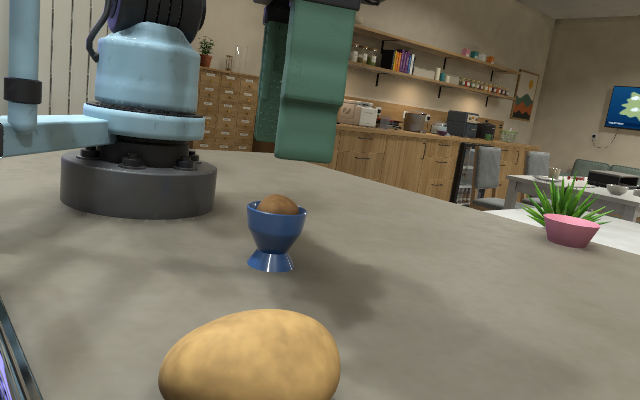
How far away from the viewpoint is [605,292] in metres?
0.443

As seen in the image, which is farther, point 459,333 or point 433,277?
point 433,277

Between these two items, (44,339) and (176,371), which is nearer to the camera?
(176,371)

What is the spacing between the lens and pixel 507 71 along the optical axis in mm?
6474

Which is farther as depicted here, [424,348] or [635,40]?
[635,40]

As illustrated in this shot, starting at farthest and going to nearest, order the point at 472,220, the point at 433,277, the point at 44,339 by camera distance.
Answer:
the point at 472,220, the point at 433,277, the point at 44,339

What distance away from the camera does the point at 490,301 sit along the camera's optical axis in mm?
380

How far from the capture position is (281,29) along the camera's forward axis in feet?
1.014

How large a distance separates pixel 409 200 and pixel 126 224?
0.469 metres

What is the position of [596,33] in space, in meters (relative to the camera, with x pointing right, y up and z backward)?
(3.861, 2.325, -6.904)

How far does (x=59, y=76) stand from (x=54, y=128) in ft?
5.725

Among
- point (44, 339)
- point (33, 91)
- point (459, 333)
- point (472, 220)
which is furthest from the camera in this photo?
point (472, 220)

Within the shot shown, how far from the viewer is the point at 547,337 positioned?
32.7 centimetres

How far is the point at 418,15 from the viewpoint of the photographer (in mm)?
5474

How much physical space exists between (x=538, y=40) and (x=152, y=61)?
7787 mm

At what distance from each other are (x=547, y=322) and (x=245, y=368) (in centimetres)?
25.9

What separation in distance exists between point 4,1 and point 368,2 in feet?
6.580

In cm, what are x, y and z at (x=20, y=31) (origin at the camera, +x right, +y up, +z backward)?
(-20.0, 11.2, -33.0)

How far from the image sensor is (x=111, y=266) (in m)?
0.347

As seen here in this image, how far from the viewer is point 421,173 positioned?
5.184m

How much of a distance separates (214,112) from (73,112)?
6.440 ft

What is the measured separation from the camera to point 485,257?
1.664 feet

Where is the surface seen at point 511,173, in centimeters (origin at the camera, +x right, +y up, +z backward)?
(246.3, 34.1, -636.0)
